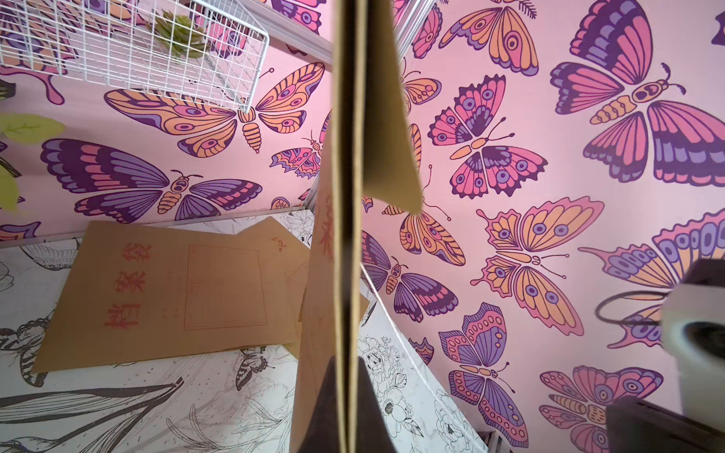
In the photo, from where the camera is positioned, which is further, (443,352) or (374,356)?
(443,352)

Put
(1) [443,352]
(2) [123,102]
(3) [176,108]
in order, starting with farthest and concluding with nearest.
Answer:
(1) [443,352] → (3) [176,108] → (2) [123,102]

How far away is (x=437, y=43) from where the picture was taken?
580 millimetres

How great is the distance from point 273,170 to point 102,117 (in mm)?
326

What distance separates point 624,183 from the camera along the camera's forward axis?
1.464 ft

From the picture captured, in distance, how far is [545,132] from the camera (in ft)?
1.62

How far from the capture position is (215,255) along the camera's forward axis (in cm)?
51.3

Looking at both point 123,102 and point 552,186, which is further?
point 552,186

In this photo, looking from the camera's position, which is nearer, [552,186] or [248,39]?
[248,39]

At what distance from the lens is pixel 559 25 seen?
465 mm

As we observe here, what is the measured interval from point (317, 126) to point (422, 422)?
65.4cm

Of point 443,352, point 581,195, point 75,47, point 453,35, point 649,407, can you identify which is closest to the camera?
point 649,407

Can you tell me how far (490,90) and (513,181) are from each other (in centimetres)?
17.7

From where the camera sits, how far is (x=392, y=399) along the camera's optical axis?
0.53 m

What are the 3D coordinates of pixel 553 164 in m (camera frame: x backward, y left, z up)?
(-0.494, -0.345, 0.106)

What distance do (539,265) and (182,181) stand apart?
709 millimetres

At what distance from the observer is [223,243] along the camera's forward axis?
54.2cm

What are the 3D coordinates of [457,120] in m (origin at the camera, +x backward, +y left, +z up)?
(-0.576, -0.203, 0.216)

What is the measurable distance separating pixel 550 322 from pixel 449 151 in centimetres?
37.5

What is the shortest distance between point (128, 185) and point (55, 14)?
0.23 metres

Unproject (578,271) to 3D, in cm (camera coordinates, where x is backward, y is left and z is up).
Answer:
(-49.2, -38.6, -7.6)

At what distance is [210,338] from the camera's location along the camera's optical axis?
411 millimetres

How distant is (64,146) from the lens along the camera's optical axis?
1.095 ft
